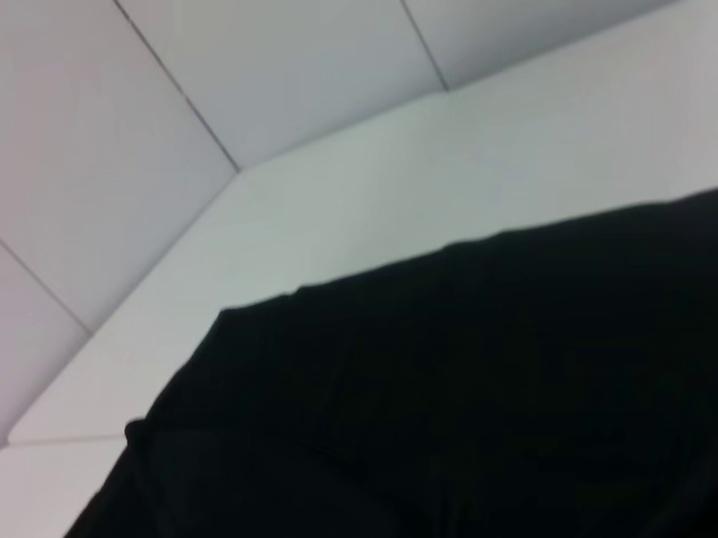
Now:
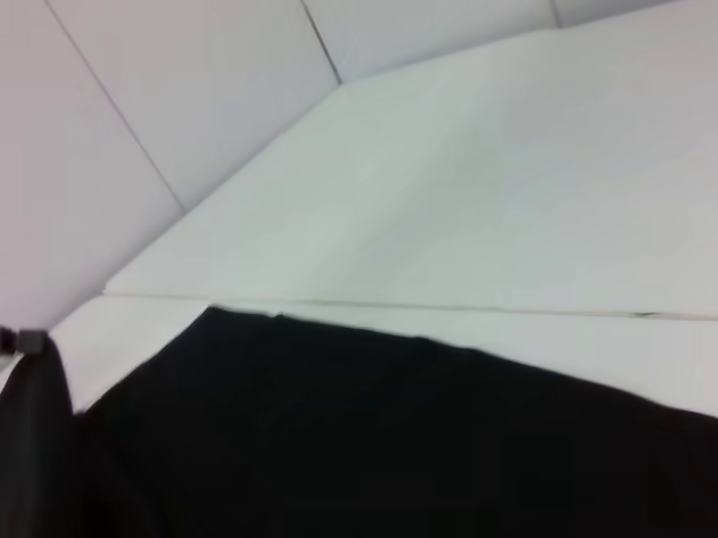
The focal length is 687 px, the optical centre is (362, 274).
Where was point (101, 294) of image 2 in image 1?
[7, 443]
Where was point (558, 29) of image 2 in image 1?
[445, 92]
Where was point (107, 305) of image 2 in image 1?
[13, 459]
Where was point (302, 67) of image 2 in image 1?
[196, 161]
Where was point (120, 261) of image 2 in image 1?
[23, 402]
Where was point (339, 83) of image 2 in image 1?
[237, 171]
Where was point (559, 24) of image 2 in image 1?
[446, 87]
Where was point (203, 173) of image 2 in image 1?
[105, 289]
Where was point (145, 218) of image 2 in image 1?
[45, 350]
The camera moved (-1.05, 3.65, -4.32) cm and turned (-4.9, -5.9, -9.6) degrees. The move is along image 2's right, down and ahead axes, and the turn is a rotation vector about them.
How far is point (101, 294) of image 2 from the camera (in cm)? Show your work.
In image 1: (7, 443)
Lens distortion: small
Without the rotation = (7, 443) rotated by (4.9, 5.9, 9.6) degrees = (79, 324)
Shift in y = 324 - 294 = 30 px
Pixels from centre = 324 - 274 = 50 px
Depth = (focal length * move down - pixels from centre * move ahead) / shift = (687 * 3.65 - 50 * (-4.32)) / 30 = (2507.55 - (-216)) / 30 = 2723.55 / 30 = 90.8 cm
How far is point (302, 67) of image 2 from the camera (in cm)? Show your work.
In image 1: (196, 161)
Lens distortion: small
Without the rotation = (196, 161) rotated by (4.9, 5.9, 9.6) degrees = (293, 82)
Shift in y = 82 - 67 = 15 px
Pixels from centre = 82 - 274 = -192 px
Depth = (focal length * move down - pixels from centre * move ahead) / shift = (687 * 3.65 - (-192) * (-4.32)) / 15 = (2507.55 - 829.44) / 15 = 1678.11 / 15 = 111.9 cm
